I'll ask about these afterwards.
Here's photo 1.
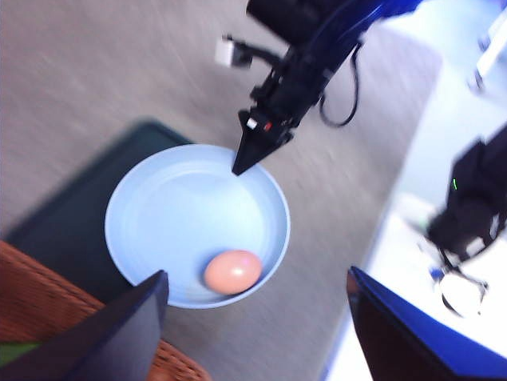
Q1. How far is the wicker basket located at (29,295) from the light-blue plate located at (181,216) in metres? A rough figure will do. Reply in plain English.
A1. Between the wicker basket located at (29,295) and the light-blue plate located at (181,216), the distance is 0.17 m.

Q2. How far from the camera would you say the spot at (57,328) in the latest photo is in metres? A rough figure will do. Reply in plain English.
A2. The depth of the spot at (57,328) in the latest photo is 0.38 m.

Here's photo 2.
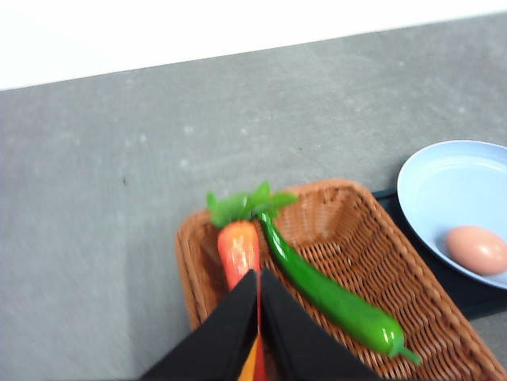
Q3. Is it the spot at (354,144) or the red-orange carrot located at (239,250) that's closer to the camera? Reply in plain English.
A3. Between the spot at (354,144) and the red-orange carrot located at (239,250), the lens is nearest to the red-orange carrot located at (239,250).

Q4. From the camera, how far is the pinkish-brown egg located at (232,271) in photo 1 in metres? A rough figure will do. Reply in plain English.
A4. The z-distance from the camera to the pinkish-brown egg located at (232,271) in photo 1 is 0.38 m.

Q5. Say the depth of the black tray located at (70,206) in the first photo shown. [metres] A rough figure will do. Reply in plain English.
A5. Looking through the camera, the black tray located at (70,206) in the first photo shown is about 0.47 m away.

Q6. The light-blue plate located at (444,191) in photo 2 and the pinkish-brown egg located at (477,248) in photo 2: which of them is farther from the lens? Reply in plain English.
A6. Out of the light-blue plate located at (444,191) in photo 2 and the pinkish-brown egg located at (477,248) in photo 2, the one further from the camera is the light-blue plate.

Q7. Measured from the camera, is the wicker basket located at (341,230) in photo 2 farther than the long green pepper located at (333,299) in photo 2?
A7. Yep.

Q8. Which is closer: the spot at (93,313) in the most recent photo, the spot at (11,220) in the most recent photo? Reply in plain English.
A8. Of the spot at (11,220) in the most recent photo and the spot at (93,313) in the most recent photo, the one nearer the lens is the spot at (93,313) in the most recent photo.

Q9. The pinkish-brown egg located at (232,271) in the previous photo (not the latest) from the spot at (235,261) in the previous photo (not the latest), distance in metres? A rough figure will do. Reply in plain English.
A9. The distance of the pinkish-brown egg located at (232,271) in the previous photo (not the latest) from the spot at (235,261) in the previous photo (not the latest) is about 0.01 m.

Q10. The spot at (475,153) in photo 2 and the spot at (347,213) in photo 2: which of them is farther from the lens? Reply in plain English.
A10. Comparing the spot at (347,213) in photo 2 and the spot at (475,153) in photo 2, the more distant object is the spot at (475,153) in photo 2.

